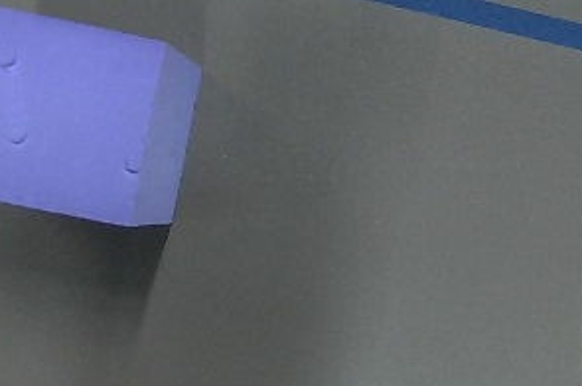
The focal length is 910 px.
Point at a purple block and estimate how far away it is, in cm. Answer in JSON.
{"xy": [73, 115], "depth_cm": 28.6}
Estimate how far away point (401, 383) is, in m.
0.350
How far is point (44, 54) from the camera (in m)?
0.287
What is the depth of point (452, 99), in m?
0.352
